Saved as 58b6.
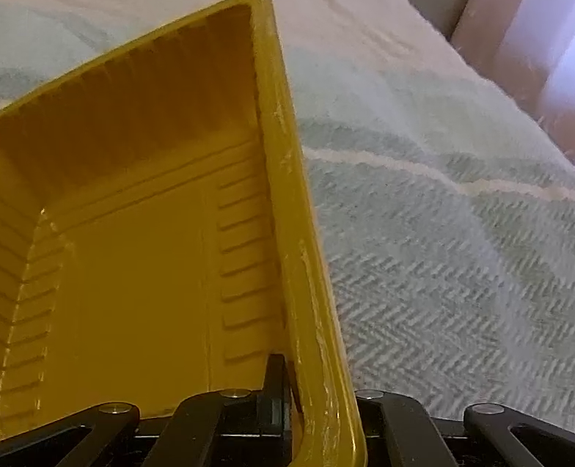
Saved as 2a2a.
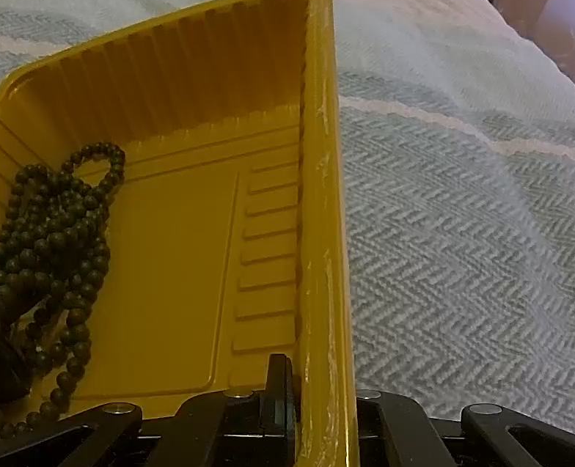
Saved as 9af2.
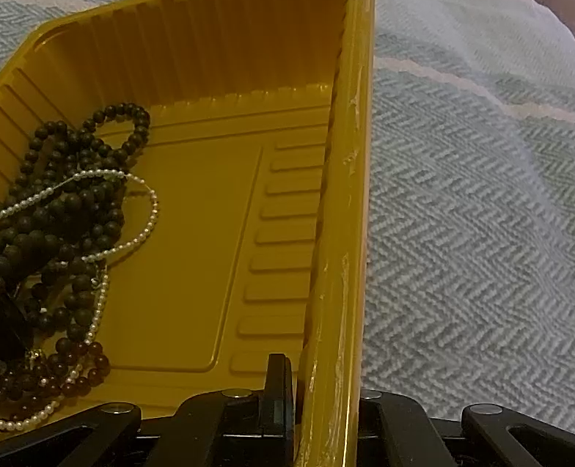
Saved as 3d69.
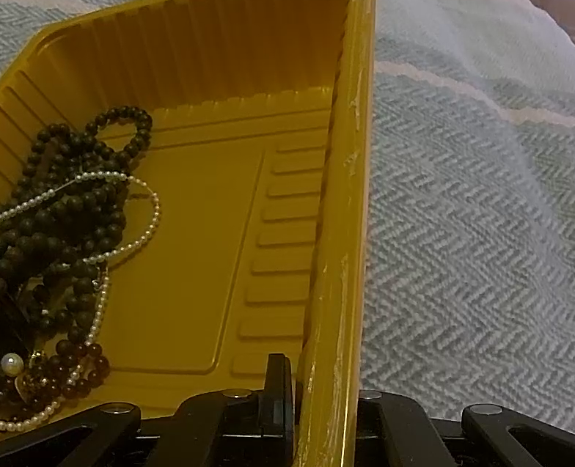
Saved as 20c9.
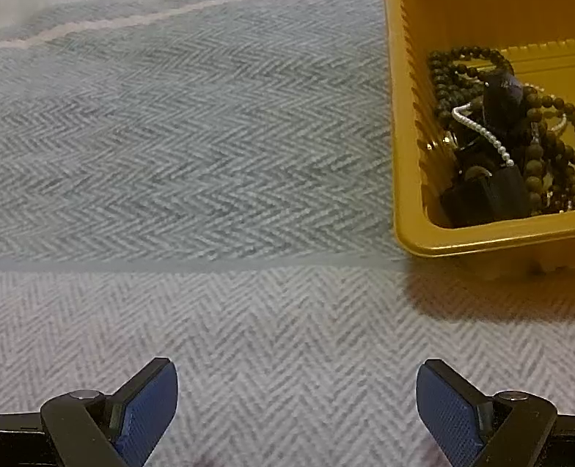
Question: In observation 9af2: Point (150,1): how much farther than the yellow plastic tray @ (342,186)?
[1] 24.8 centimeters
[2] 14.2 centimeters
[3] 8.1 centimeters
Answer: 2

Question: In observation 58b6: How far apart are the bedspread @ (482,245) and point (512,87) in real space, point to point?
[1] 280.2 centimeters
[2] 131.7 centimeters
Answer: 2

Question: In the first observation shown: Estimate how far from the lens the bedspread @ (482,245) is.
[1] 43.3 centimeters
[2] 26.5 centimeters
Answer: 1

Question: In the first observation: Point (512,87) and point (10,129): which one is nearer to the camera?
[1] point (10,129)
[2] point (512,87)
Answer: 1

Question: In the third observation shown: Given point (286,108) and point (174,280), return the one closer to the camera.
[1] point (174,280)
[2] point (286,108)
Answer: 1

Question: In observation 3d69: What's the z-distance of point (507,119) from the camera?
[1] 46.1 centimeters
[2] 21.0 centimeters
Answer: 1

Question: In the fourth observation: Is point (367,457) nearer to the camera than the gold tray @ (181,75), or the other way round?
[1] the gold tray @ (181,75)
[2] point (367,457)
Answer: 2

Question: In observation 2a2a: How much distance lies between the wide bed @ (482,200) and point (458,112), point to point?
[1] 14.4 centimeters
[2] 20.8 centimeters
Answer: 1

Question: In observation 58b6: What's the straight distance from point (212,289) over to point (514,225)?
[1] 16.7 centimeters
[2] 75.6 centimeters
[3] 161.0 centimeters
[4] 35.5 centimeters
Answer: 4

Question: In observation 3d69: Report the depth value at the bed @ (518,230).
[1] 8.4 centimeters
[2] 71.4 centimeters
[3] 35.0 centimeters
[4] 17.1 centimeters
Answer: 3

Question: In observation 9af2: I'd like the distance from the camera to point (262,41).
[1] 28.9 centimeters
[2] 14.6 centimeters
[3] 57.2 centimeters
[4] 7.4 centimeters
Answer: 1

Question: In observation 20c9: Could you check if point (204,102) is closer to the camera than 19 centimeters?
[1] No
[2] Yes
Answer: 1

